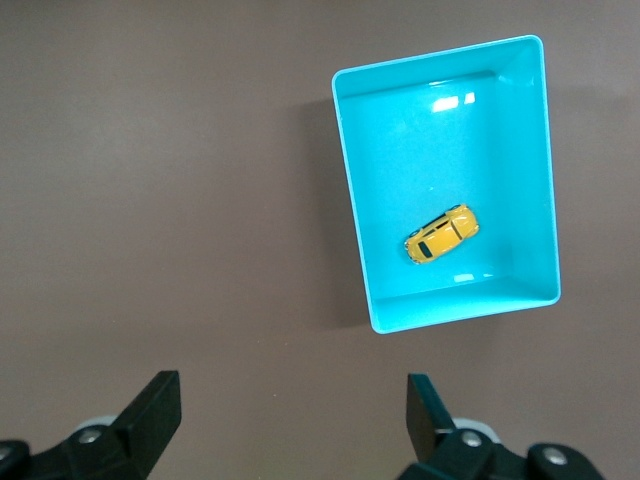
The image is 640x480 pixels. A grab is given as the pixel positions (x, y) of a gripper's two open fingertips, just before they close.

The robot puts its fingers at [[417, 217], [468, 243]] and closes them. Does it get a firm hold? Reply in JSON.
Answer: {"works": true}

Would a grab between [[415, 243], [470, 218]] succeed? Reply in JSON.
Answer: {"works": false, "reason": "finger_hits_object"}

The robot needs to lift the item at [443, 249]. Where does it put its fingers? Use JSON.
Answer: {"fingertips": [[425, 210], [455, 253]]}

